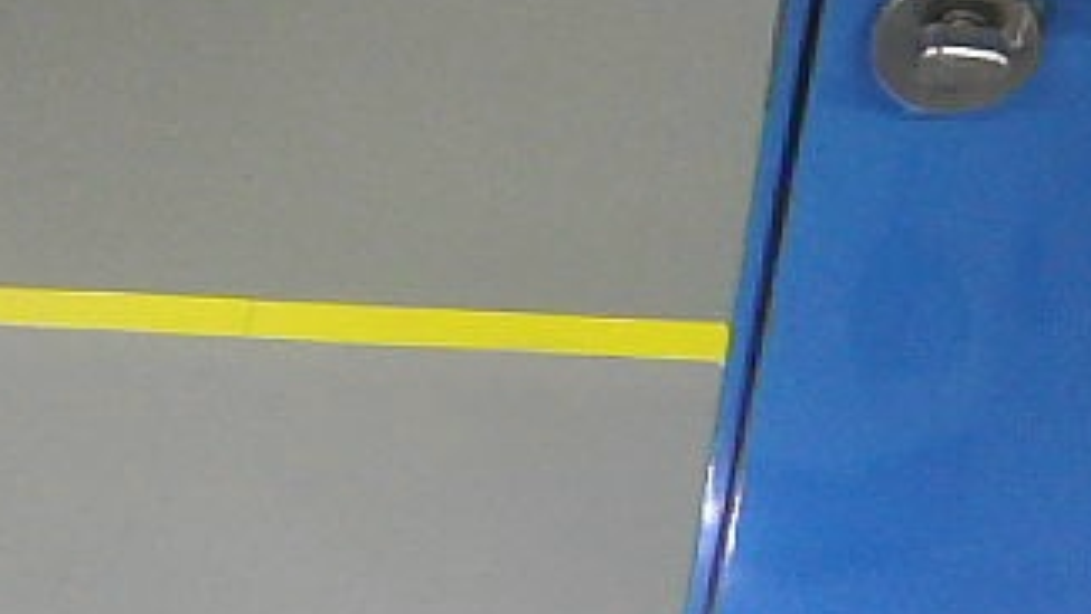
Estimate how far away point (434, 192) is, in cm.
187.1
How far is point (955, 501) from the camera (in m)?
0.72
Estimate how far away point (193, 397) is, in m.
1.69
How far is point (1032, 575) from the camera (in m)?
0.76
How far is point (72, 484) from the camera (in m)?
1.61
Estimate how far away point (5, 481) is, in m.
1.63
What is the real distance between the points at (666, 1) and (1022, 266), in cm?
156.3
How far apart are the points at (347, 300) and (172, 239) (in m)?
0.22
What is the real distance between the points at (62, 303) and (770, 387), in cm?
124.0
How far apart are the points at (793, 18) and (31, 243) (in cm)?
141.8
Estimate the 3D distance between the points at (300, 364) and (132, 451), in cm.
19.6
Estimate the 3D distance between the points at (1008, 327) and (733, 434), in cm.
13.6
